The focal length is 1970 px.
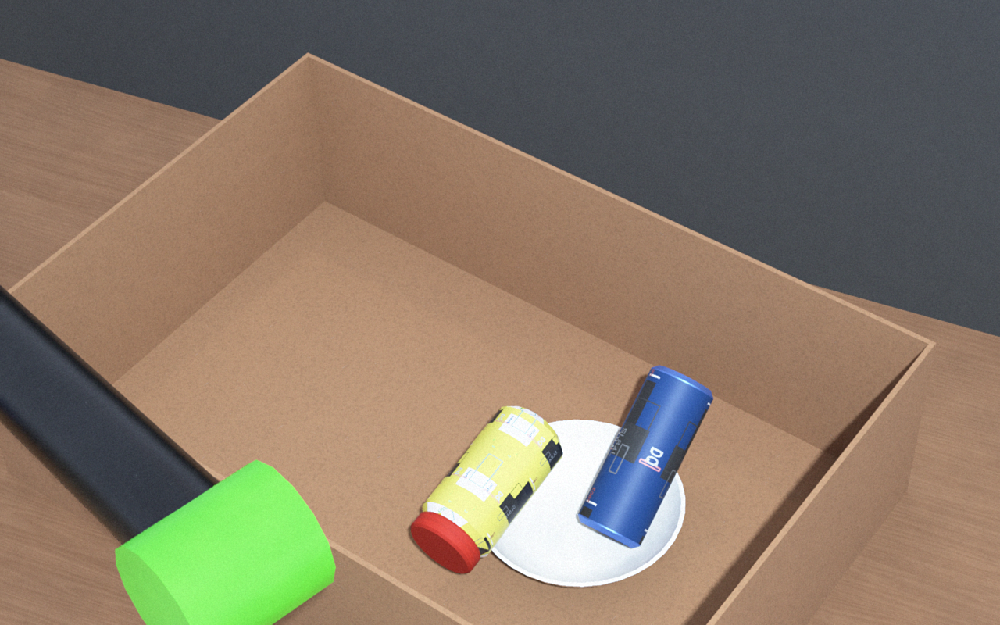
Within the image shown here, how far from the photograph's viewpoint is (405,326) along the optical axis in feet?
5.564

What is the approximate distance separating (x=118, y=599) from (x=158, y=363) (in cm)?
24.3

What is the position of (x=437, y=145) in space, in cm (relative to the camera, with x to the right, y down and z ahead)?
(-5.2, -14.0, 165.5)

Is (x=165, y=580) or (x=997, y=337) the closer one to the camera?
(x=165, y=580)

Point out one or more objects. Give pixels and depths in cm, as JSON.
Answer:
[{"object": "can", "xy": [646, 455], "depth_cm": 148.2}]

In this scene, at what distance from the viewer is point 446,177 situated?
1675 millimetres

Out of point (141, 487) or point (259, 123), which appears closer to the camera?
point (141, 487)

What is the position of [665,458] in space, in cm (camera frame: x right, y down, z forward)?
(12.4, 11.0, 148.5)

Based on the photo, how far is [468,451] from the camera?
1471 millimetres

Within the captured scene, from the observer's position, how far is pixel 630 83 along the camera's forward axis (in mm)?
2004

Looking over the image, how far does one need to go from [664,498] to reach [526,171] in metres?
0.290

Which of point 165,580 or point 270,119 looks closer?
point 165,580

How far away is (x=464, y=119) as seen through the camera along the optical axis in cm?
213.6

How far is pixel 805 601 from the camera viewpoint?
1.441 metres

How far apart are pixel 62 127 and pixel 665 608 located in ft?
2.599

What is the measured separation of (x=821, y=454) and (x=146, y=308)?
22.46 inches

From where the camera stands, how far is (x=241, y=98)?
226.2 centimetres

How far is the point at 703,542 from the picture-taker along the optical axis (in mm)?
1526
